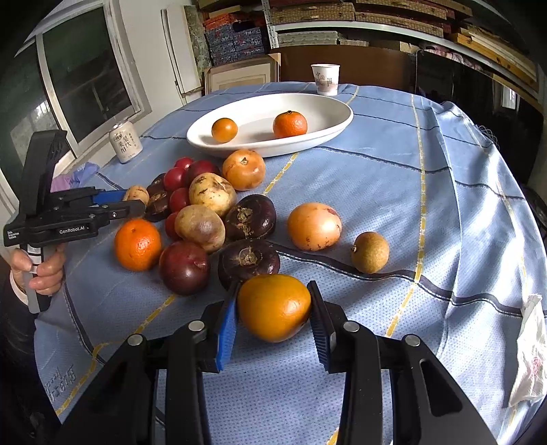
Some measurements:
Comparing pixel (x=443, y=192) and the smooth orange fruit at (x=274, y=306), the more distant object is pixel (x=443, y=192).
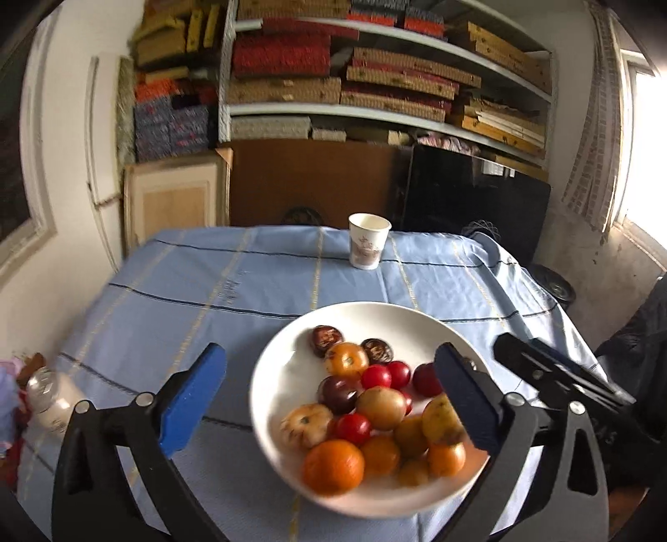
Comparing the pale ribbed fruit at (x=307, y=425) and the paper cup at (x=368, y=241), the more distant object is the paper cup.
